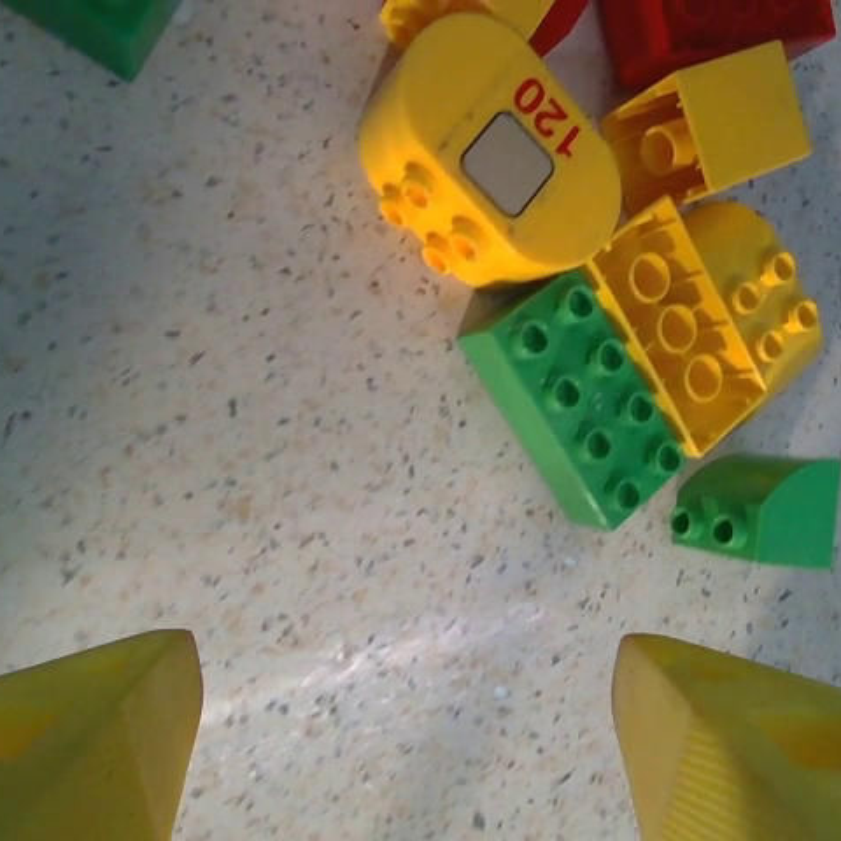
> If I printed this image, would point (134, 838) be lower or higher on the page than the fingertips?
Lower.
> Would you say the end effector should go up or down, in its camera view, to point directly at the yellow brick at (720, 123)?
Up.
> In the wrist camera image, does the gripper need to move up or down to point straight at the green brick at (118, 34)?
Up.
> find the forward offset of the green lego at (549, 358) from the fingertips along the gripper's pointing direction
About 92 mm.
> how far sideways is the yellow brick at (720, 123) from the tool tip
Right by 80 mm.
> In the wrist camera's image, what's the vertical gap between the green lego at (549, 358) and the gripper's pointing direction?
Up by 9 mm.
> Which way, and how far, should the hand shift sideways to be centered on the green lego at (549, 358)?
Right by 35 mm.
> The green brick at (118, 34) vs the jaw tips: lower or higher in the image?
Higher.
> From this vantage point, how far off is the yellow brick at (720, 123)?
About 173 mm.
